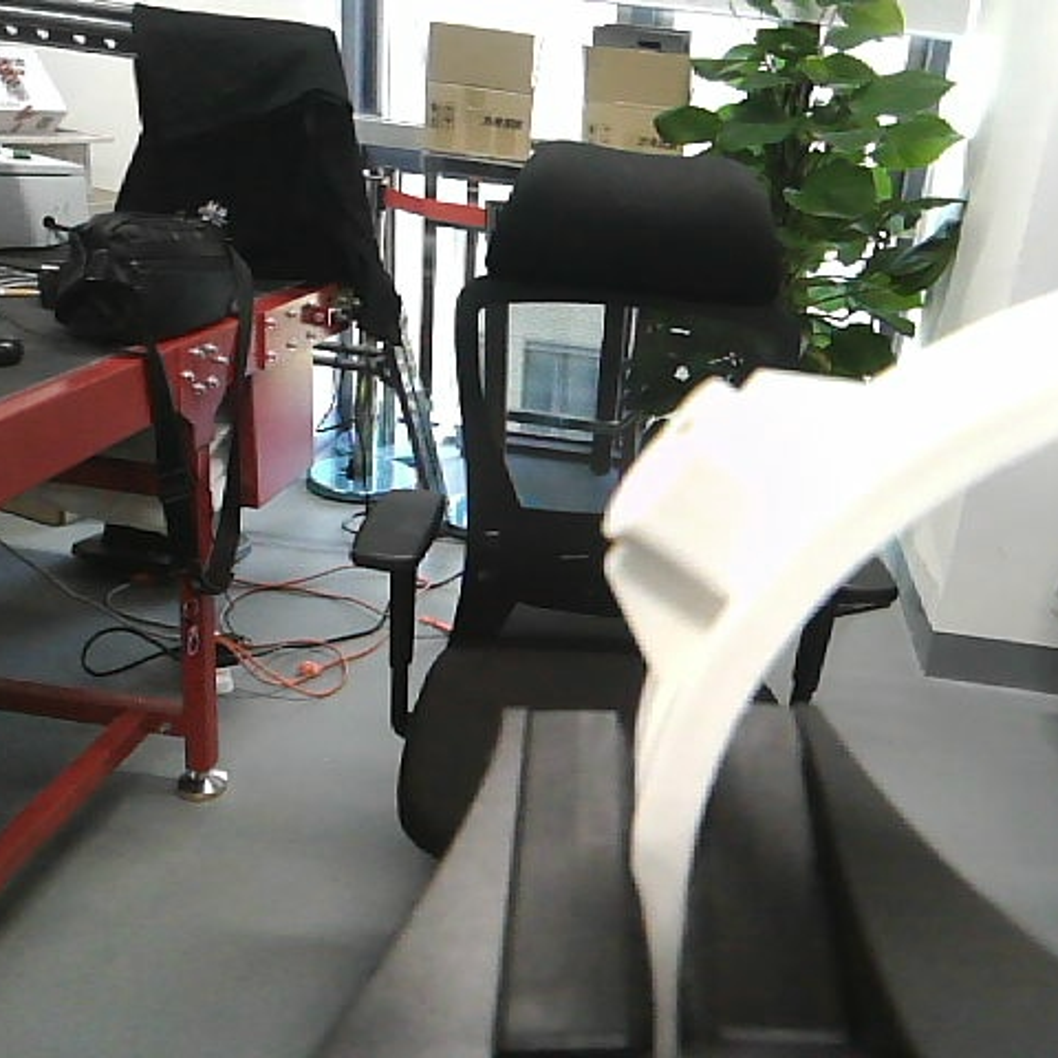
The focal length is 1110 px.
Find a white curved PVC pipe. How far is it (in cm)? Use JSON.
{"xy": [779, 479], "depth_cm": 8.6}
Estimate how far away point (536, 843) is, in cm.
8.8
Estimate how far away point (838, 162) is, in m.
2.419
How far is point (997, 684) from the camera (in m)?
2.389
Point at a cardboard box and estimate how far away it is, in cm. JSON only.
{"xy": [479, 67], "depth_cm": 254.2}
